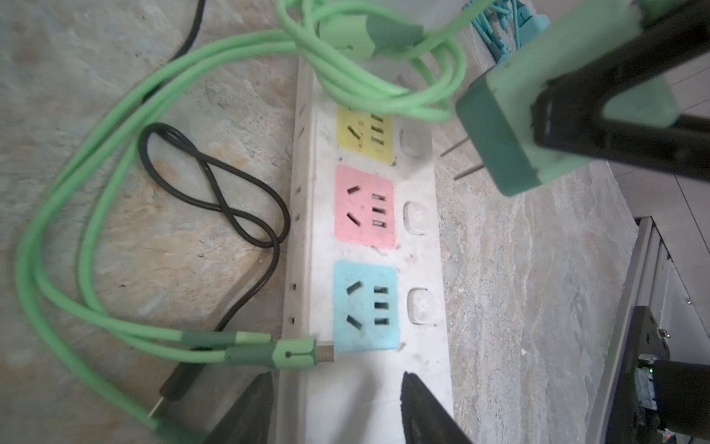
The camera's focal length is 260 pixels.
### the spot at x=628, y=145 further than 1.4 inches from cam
yes

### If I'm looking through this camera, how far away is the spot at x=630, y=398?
10.4 inches

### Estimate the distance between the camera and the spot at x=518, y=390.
7.7 inches

